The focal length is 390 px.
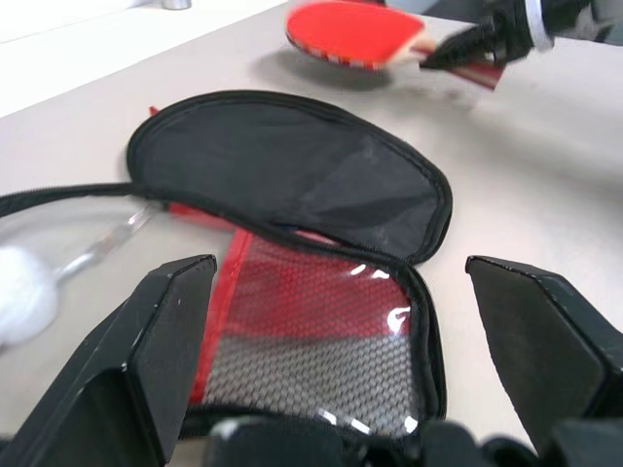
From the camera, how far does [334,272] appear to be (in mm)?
217

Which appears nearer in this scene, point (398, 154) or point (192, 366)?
point (192, 366)

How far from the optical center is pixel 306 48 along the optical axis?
411 mm

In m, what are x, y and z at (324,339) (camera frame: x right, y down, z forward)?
(0.006, 0.050, 0.185)

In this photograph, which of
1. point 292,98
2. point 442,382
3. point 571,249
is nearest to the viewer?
point 442,382

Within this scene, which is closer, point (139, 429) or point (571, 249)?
point (139, 429)

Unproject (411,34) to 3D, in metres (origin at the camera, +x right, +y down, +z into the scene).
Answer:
(0.117, -0.235, 0.445)

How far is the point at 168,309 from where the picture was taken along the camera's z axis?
0.233 ft

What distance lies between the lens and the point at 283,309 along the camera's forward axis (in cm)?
19.5

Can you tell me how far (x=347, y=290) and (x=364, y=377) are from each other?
0.164 ft

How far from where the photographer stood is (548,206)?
296 mm

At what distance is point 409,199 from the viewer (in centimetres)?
29.0

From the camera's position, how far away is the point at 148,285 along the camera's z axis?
7.4cm

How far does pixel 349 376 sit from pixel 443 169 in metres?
0.215

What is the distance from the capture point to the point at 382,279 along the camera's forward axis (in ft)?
0.713

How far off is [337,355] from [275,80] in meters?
0.348

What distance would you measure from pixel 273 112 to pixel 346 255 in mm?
195

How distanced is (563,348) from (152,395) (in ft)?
0.234

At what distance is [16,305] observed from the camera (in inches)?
7.21

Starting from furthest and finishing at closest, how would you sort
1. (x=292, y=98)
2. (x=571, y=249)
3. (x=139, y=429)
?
(x=292, y=98) → (x=571, y=249) → (x=139, y=429)

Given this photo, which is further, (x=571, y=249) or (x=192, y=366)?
(x=571, y=249)

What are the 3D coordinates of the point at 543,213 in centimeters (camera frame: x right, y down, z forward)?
(17.7, -1.6, 29.0)

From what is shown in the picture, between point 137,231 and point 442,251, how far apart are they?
0.652 feet
